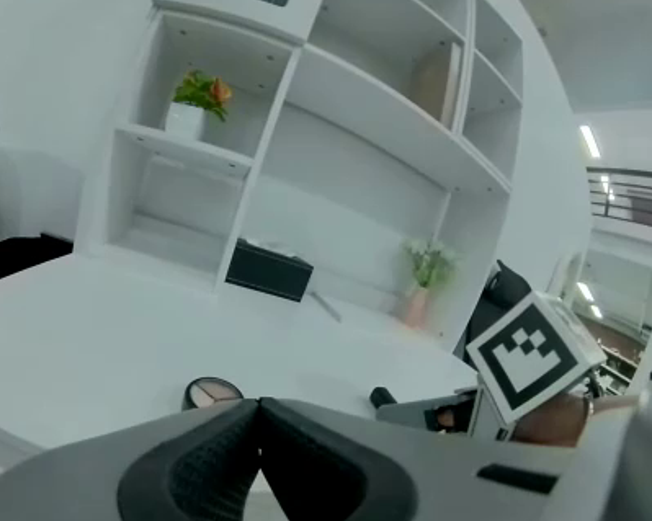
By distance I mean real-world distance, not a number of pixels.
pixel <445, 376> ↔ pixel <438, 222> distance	23 inches
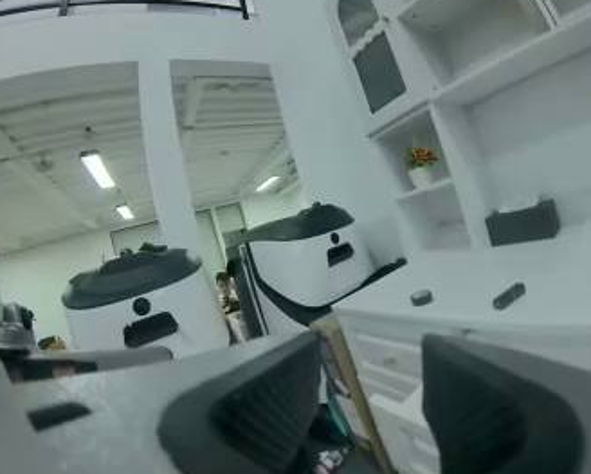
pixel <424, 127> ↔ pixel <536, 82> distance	17 inches
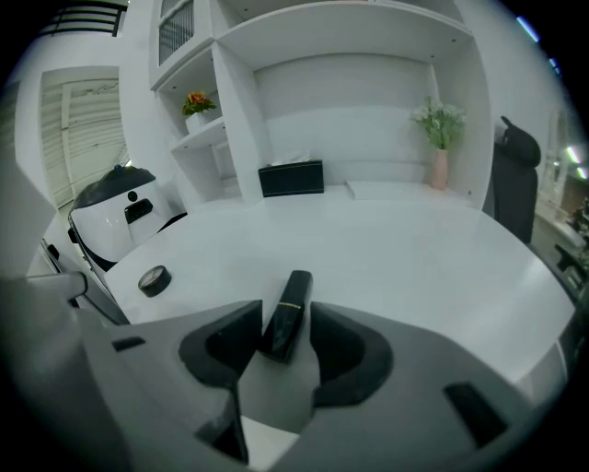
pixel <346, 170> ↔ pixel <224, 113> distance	17 inches
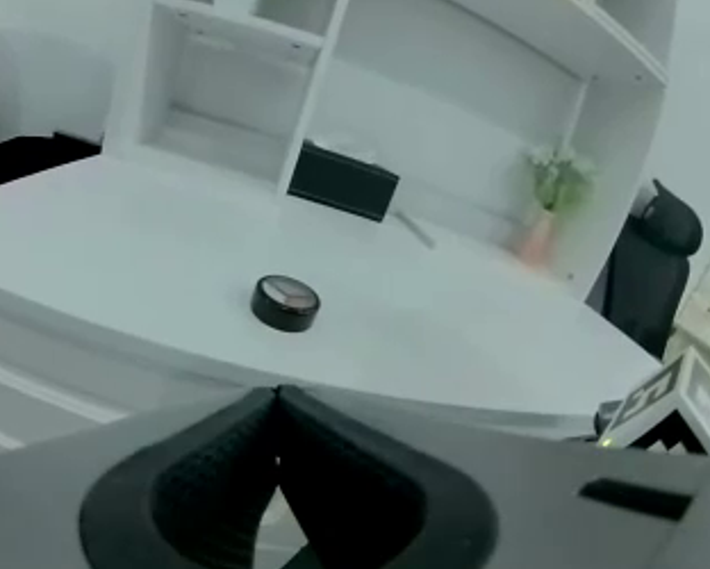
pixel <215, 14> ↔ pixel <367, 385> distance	19 inches
